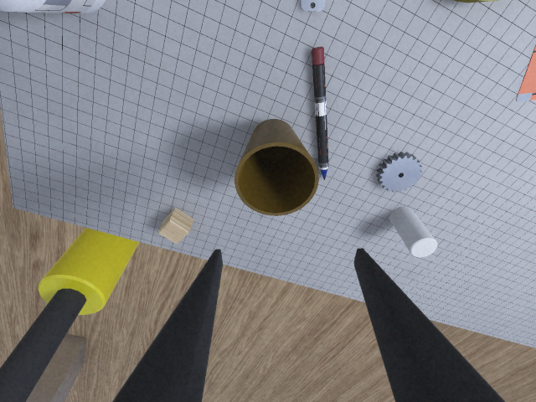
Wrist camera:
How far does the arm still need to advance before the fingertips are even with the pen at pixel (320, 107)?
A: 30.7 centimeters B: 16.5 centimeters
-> B
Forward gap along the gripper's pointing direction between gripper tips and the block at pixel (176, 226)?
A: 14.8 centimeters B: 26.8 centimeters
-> A
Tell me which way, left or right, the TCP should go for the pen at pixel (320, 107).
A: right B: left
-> A
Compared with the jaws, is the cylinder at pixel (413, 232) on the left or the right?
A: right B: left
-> A
